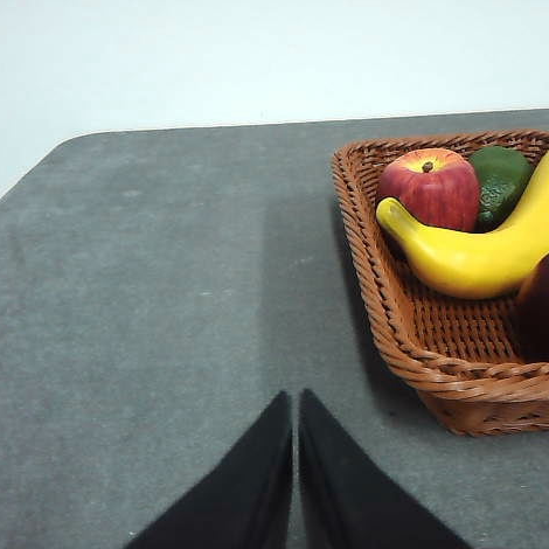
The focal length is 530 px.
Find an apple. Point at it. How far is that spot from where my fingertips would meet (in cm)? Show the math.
Where the fingertips would meet: pixel (300, 406), depth ≈ 12.3 cm
Apple: pixel (433, 181), depth ≈ 33.6 cm
Forward = object depth - fingertip depth = 33.6 - 12.3 = 21.3 cm
Right of the fingertips ≈ 8.6 cm
Down from the fingertips ≈ -9.1 cm
Distance = √(forward² + right² + down²) = √(21.3² + 8.6² + (-9.1)²) = 24.7 cm
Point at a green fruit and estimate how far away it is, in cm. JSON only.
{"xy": [504, 169], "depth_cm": 38.0}
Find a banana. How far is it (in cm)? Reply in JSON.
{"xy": [463, 265], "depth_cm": 30.0}
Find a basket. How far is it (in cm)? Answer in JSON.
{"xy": [452, 347], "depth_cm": 29.9}
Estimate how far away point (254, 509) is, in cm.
7.6
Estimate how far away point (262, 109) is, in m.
0.692
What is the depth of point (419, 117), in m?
0.704
